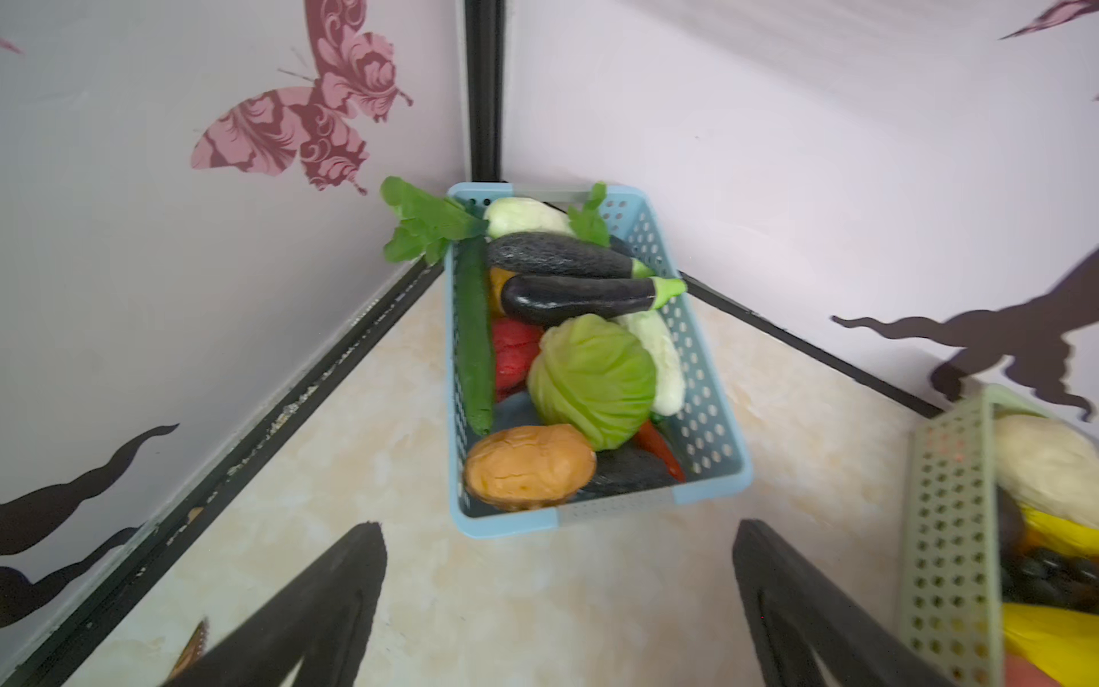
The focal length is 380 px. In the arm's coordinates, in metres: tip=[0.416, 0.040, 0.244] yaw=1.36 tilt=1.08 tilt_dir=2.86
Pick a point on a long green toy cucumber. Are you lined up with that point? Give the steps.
Long green toy cucumber: at (475, 361)
Going straight down, the gripper lands at: (509, 593)
Error right in the image ≈ -0.036 m
Error up in the image ≈ 0.128 m
Image right, in the arm's axes = (cos(yaw), sin(yaw)) = (cos(1.36), sin(1.36)) = (0.209, 0.978)
Image up, in the arm's axes = (-sin(yaw), cos(yaw)) = (-0.978, 0.209)
Move = error right · image right + error up · image up = -0.036 · (0.209, 0.978) + 0.128 · (-0.978, 0.209) = (-0.133, -0.008) m
Target = tip + move = (0.416, 0.040) + (-0.133, -0.008) = (0.283, 0.032) m
Distance to move = √((-0.133)² + (-0.008)²) = 0.133 m
Lined up (within 0.02 m)? 0.133 ≥ 0.02, so no
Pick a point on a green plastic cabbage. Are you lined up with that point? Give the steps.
Green plastic cabbage: at (593, 370)
Going straight down, the gripper lands at: (509, 593)
Error right in the image ≈ 0.047 m
Error up in the image ≈ 0.119 m
Image right, in the arm's axes = (cos(yaw), sin(yaw)) = (cos(1.36), sin(1.36)) = (0.209, 0.978)
Image up, in the arm's axes = (-sin(yaw), cos(yaw)) = (-0.978, 0.209)
Move = error right · image right + error up · image up = 0.047 · (0.209, 0.978) + 0.119 · (-0.978, 0.209) = (-0.107, 0.071) m
Target = tip + move = (0.416, 0.040) + (-0.107, 0.071) = (0.309, 0.111) m
Distance to move = √((-0.107)² + 0.071²) = 0.128 m
Lined up (within 0.02 m)? 0.128 ≥ 0.02, so no
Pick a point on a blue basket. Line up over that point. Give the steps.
Blue basket: at (704, 433)
Going straight down, the gripper lands at: (509, 593)
Error right in the image ≈ 0.150 m
Error up in the image ≈ 0.101 m
Image right, in the arm's axes = (cos(yaw), sin(yaw)) = (cos(1.36), sin(1.36)) = (0.209, 0.978)
Image up, in the arm's axes = (-sin(yaw), cos(yaw)) = (-0.978, 0.209)
Move = error right · image right + error up · image up = 0.150 · (0.209, 0.978) + 0.101 · (-0.978, 0.209) = (-0.067, 0.168) m
Target = tip + move = (0.416, 0.040) + (-0.067, 0.168) = (0.349, 0.208) m
Distance to move = √((-0.067)² + 0.168²) = 0.181 m
Already lined up (within 0.02 m)? 0.181 ≥ 0.02, so no
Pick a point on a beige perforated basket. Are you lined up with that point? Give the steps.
Beige perforated basket: at (952, 631)
Going straight down, the gripper lands at: (509, 593)
Error right in the image ≈ 0.304 m
Error up in the image ≈ -0.025 m
Image right, in the arm's axes = (cos(yaw), sin(yaw)) = (cos(1.36), sin(1.36)) = (0.209, 0.978)
Image up, in the arm's axes = (-sin(yaw), cos(yaw)) = (-0.978, 0.209)
Move = error right · image right + error up · image up = 0.304 · (0.209, 0.978) + (-0.025) · (-0.978, 0.209) = (0.088, 0.292) m
Target = tip + move = (0.416, 0.040) + (0.088, 0.292) = (0.504, 0.332) m
Distance to move = √(0.088² + 0.292²) = 0.305 m
Lined up (within 0.02 m)? 0.305 ≥ 0.02, so no
